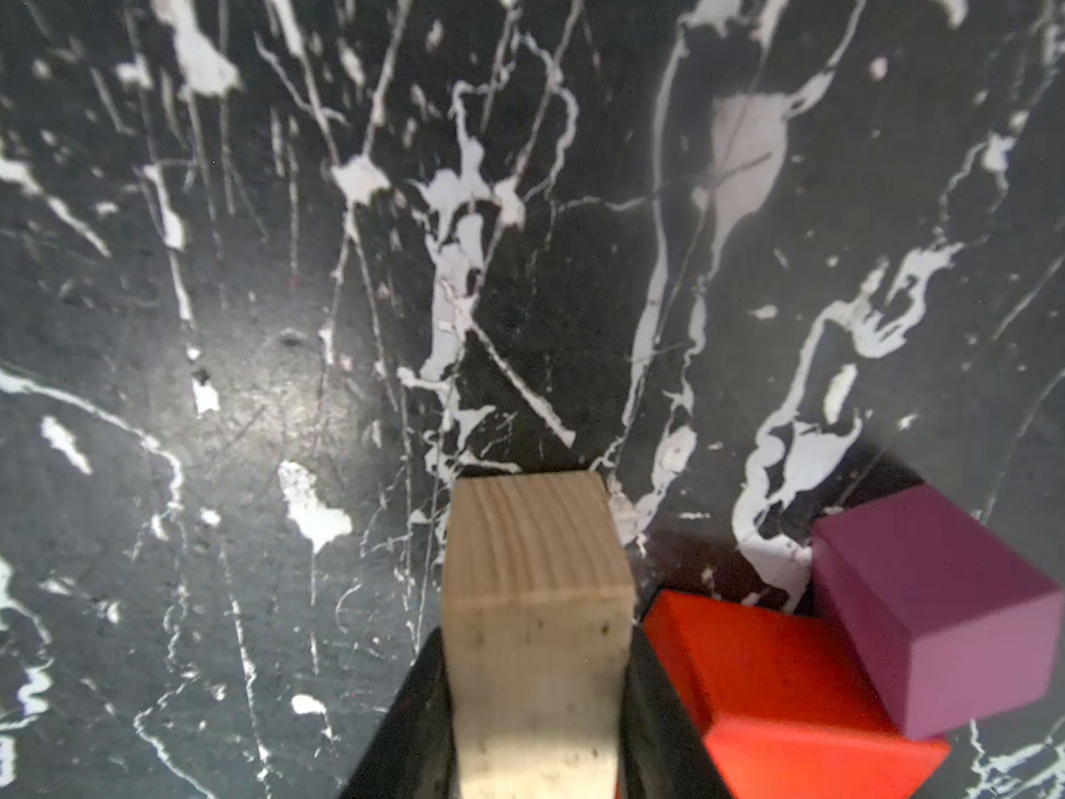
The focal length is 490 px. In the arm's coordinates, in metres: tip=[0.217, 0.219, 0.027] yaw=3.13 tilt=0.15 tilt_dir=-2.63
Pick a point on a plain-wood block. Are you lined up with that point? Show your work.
Plain-wood block: pixel (536, 594)
Where the gripper would land: (572, 656)
Offset right in the picture ≈ -0.008 m
Offset up in the picture ≈ 0.026 m
Picture right, in the arm's axes = (cos(yaw), sin(yaw)) = (cos(3.13), sin(3.13)) = (-1.000, 0.012)
Picture up, in the arm's axes = (-sin(yaw), cos(yaw)) = (-0.012, -1.000)
Move = offset right × picture right + offset up × picture up = -0.008 × (-1.000, 0.012) + 0.026 × (-0.012, -1.000) = (0.008, -0.026) m
New position = tip + move = (0.217, 0.219) + (0.008, -0.026) = (0.225, 0.193) m
Distance to move = √(0.008² + (-0.026)²) = 0.027 m
Lined up (within 0.02 m)? 0.027 ≥ 0.02, so no
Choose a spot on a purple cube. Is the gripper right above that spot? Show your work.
Purple cube: pixel (936, 605)
Where the gripper would land: (572, 656)
Offset right in the picture ≈ 0.066 m
Offset up in the picture ≈ 0.012 m
Picture right, in the arm's axes = (cos(yaw), sin(yaw)) = (cos(3.13), sin(3.13)) = (-1.000, 0.012)
Picture up, in the arm's axes = (-sin(yaw), cos(yaw)) = (-0.012, -1.000)
Move = offset right × picture right + offset up × picture up = 0.066 × (-1.000, 0.012) + 0.012 × (-0.012, -1.000) = (-0.066, -0.011) m
New position = tip + move = (0.217, 0.219) + (-0.066, -0.011) = (0.151, 0.208) m
Distance to move = √((-0.066)² + (-0.011)²) = 0.067 m
Lined up (within 0.02 m)? 0.067 ≥ 0.02, so no
